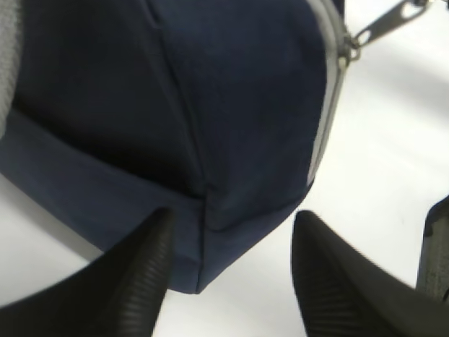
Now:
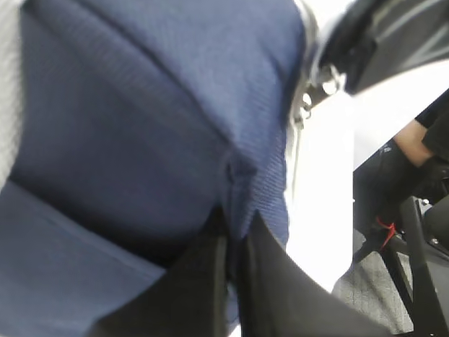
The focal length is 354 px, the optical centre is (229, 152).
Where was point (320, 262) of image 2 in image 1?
[409, 189]
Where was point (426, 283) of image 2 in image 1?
out of view
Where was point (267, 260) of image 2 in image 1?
on the gripper
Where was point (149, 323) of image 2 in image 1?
on the gripper
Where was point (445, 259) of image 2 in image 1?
out of view
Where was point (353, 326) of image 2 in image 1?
on the gripper
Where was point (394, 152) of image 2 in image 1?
out of view
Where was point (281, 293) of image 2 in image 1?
on the gripper
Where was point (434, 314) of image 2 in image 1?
out of view
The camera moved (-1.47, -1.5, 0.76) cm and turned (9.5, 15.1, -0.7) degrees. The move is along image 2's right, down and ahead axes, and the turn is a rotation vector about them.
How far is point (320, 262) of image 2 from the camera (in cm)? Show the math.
In image 1: (409, 189)
Lens distortion: small
Corrected for the turn = (409, 189) rotated by (-9.5, -15.1, 0.7) degrees = (306, 246)
Shift in y = 246 - 262 = -16 px
Pixels from centre = 246 - 152 = 94 px
Depth = (focal length · move down - pixels from centre · move ahead) / shift = (354 · (-1.5) - 94 · 0.76) / (-16) = (-531 - 71.44) / (-16) = -602.44 / (-16) = 37.7 cm
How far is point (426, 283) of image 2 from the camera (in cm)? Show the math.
In image 1: out of view, so can't triangulate
Depth ≈ 40.5 cm
